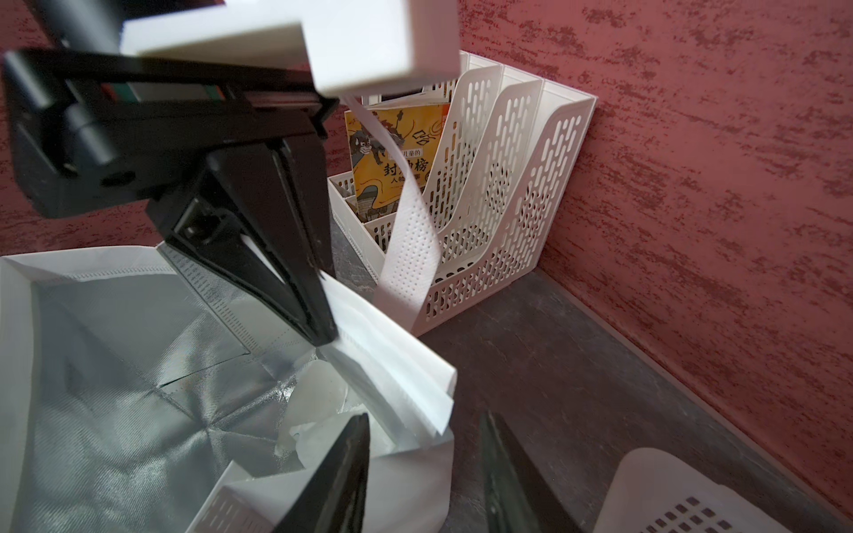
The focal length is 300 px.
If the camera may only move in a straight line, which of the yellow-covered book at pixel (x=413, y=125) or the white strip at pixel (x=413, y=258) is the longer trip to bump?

the yellow-covered book

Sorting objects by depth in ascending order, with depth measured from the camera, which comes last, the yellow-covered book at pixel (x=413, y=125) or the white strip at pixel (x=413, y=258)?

the yellow-covered book

